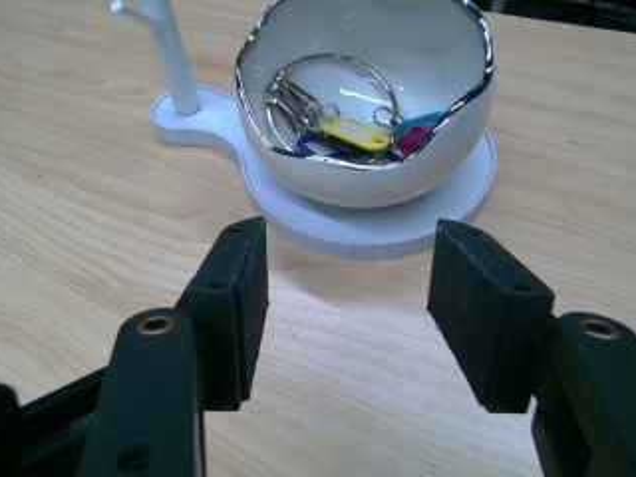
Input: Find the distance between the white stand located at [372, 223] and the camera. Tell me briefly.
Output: Close to 25.1 cm.
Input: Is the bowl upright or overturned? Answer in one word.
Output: Upright
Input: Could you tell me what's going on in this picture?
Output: A white bowl with a shiny silver rim sits on a pale stand on a light wood-grain table, with metal rings and colourful tags inside it. A branching post rises from the left end of the stand. Two black gripper fingers reach in from the bottom of the view, with nothing between them.
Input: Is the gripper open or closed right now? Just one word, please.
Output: Open
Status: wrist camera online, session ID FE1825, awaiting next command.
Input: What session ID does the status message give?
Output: The session ID is FE1825.
